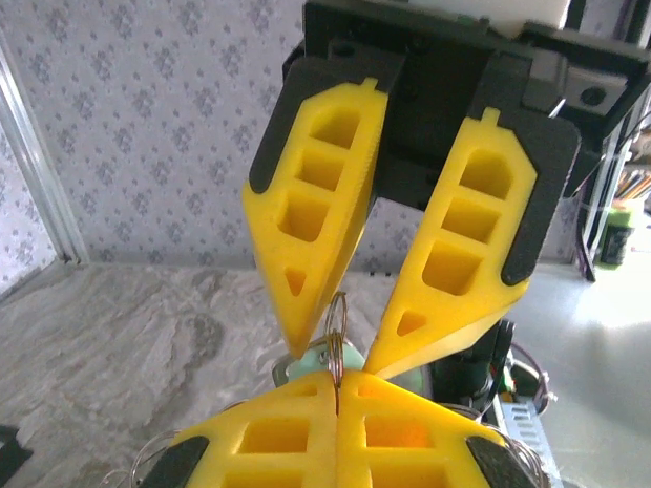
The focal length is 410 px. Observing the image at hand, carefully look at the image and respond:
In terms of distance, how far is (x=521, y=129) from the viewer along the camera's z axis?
0.312ft

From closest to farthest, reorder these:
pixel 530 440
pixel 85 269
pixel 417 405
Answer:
pixel 417 405 → pixel 530 440 → pixel 85 269

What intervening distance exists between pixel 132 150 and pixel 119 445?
52.7cm

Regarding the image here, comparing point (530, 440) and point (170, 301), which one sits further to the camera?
point (170, 301)

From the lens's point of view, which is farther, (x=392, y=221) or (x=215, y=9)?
(x=392, y=221)

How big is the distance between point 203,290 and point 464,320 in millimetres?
681

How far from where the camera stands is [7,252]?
2.504 feet

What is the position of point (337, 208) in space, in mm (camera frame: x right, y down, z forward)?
(3, -8, 95)

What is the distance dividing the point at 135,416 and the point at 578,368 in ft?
1.835

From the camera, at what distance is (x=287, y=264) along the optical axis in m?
0.093

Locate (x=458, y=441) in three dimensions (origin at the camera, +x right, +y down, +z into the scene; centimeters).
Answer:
(2.0, 3.0, 6.2)

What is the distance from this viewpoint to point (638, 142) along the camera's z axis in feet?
3.206

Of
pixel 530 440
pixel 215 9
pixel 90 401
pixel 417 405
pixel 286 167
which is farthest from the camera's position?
pixel 215 9

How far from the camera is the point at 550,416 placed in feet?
1.542

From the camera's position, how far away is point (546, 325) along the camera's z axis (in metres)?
0.599

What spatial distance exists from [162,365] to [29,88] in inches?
22.53

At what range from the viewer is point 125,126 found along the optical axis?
2.473ft

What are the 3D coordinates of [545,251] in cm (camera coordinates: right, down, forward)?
(40.2, 1.3, 74.5)

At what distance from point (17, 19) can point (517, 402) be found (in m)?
0.956

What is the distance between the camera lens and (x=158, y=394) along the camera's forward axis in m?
0.526

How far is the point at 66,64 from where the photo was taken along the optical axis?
0.710 m

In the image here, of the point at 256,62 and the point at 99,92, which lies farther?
the point at 99,92

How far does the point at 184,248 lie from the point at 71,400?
0.396 metres
